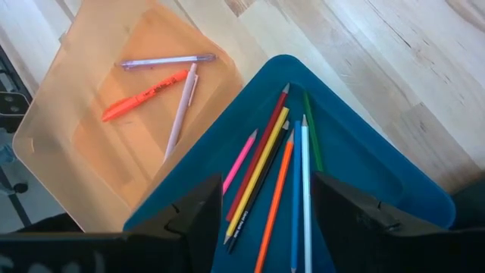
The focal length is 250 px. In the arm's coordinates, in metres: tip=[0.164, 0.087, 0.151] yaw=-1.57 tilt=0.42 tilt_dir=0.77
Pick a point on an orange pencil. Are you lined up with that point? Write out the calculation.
Orange pencil: pixel (289, 149)
Spot straight below the gripper: (297, 146)
Error right in the picture ≈ -0.009 m
Error up in the picture ≈ -0.003 m
Picture right, in the arm's axes = (cos(yaw), sin(yaw)) = (cos(-1.57), sin(-1.57)) = (0.001, -1.000)
Picture up, in the arm's axes = (-sin(yaw), cos(yaw)) = (1.000, 0.001)
Move = error right * picture right + error up * picture up = -0.009 * (0.001, -1.000) + (-0.003) * (1.000, 0.001) = (-0.003, 0.009) m
Goal = tip + move = (0.164, 0.087) + (-0.003, 0.009) = (0.161, 0.096) m
Distance to move = sqrt((-0.003)^2 + 0.009^2) = 0.009 m
Lined up (within 0.02 m)? 0.009 < 0.02, so yes
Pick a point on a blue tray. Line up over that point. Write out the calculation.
Blue tray: pixel (362, 160)
Spot straight below the gripper: (297, 146)
Error right in the picture ≈ 0.065 m
Error up in the picture ≈ -0.013 m
Picture right, in the arm's axes = (cos(yaw), sin(yaw)) = (cos(-1.57), sin(-1.57)) = (0.001, -1.000)
Picture up, in the arm's axes = (-sin(yaw), cos(yaw)) = (1.000, 0.001)
Move = error right * picture right + error up * picture up = 0.065 * (0.001, -1.000) + (-0.013) * (1.000, 0.001) = (-0.013, -0.065) m
Goal = tip + move = (0.164, 0.087) + (-0.013, -0.065) = (0.151, 0.022) m
Distance to move = sqrt((-0.013)^2 + (-0.065)^2) = 0.066 m
Lined up before the move (within 0.02 m)? 0.066 >= 0.02, so no
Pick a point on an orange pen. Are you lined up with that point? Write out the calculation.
Orange pen: pixel (123, 105)
Spot straight below the gripper: (297, 146)
Error right in the picture ≈ -0.225 m
Error up in the picture ≈ 0.048 m
Picture right, in the arm's axes = (cos(yaw), sin(yaw)) = (cos(-1.57), sin(-1.57)) = (0.001, -1.000)
Picture up, in the arm's axes = (-sin(yaw), cos(yaw)) = (1.000, 0.001)
Move = error right * picture right + error up * picture up = -0.225 * (0.001, -1.000) + 0.048 * (1.000, 0.001) = (0.048, 0.225) m
Goal = tip + move = (0.164, 0.087) + (0.048, 0.225) = (0.212, 0.312) m
Distance to move = sqrt(0.048^2 + 0.225^2) = 0.230 m
Lined up (within 0.02 m)? 0.230 >= 0.02, so no
